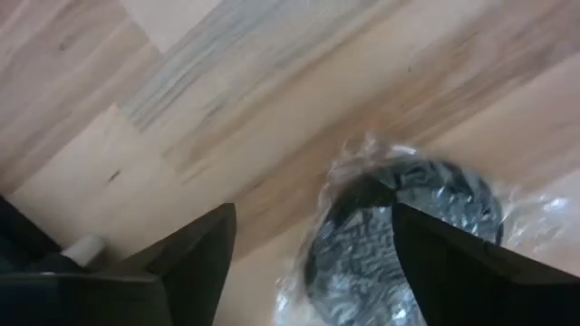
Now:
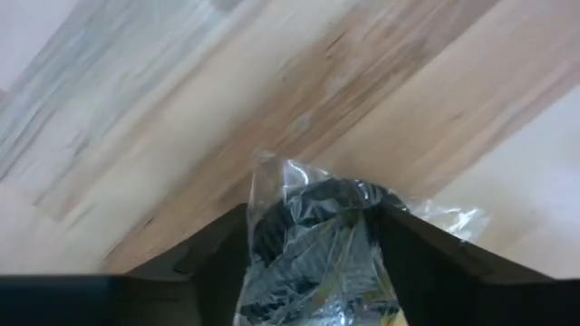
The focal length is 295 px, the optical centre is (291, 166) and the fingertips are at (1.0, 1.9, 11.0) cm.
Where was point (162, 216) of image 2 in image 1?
[269, 183]
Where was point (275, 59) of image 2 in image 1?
[407, 50]
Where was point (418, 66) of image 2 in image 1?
[537, 73]
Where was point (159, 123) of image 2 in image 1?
[287, 97]
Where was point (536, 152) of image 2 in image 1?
out of view
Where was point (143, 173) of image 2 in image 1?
[262, 141]
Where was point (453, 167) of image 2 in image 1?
[554, 168]
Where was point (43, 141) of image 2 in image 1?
[183, 101]
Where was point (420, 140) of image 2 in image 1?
[523, 143]
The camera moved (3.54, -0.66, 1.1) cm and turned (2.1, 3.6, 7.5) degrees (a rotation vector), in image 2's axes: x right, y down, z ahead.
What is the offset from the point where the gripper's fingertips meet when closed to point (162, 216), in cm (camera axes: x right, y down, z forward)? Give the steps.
Match in image 1: (269, 183)
Lens distortion: small
Corrected for the turn = (269, 183) rotated by (-2.1, -3.6, -7.5) degrees = (253, 198)
Shift in x = 253 − 162 = 91 px
Pixels from centre = 253 − 291 = -38 px
Depth = (focal length × move right − pixels from centre × move ahead) / shift = (295 × 3.54 − (-38) × 1.1) / 91 = (1044.3 − (-41.8)) / 91 = 1086.1 / 91 = 11.9 cm
Right of the camera = (x − centre x) × depth / focal length = (162 − 291) × 11.9 / 295 = -5.2 cm
Down from the camera = (y − centre y) × depth / focal length = (216 − 166) × 11.9 / 295 = 2.0 cm
From the fingertips = (right, down, depth) − fingertips = (-5.2, 2.0, 11.9) − (1.0, 1.9, 11.0) = (-6.2, 0.1, 0.9) cm
Would the fingertips close on that exact spot? no
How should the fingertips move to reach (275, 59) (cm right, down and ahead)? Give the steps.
Match in image 1: (407, 50)
Lens distortion: small
Corrected for the turn = (407, 50) rotated by (-2.1, -3.6, -7.5) degrees = (370, 52)
Shift in x = 370 − 275 = 95 px
Pixels from centre = 370 − 291 = 79 px
Depth = (focal length × move right − pixels from centre × move ahead) / shift = (295 × 3.54 − 79 × 1.1) / 95 = (1044.3 − 86.9) / 95 = 957.4 / 95 = 10.1 cm
Right of the camera = (x − centre x) × depth / focal length = (275 − 291) × 10.1 / 295 = -0.5 cm
Down from the camera = (y − centre y) × depth / focal length = (59 − 166) × 10.1 / 295 = -3.7 cm
From the fingertips = (right, down, depth) − fingertips = (-0.5, -3.7, 10.1) − (1.0, 1.9, 11.0) = (-1.5, -5.6, -0.9) cm
Would the fingertips close on that exact spot? no
